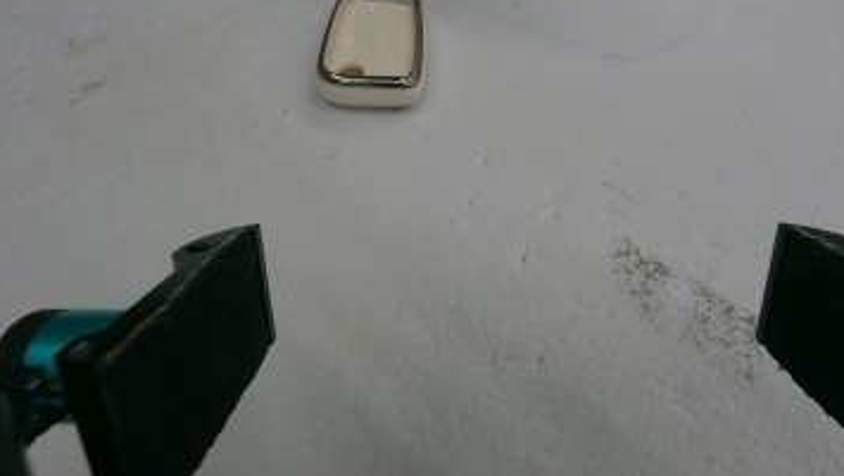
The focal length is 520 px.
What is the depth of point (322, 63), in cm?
19.4
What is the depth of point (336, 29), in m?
0.206
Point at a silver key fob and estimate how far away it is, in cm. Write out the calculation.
Pixel: (372, 44)
Edge pixels: (326, 23), (424, 23)
Size in pixels = 424 − 326 = 98 px
Physical size ≈ 3.9 cm
Depth = focal length × physical size / size in pixels = 520 × 3.9 / 98 = 20.7 cm
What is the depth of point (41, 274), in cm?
15.8
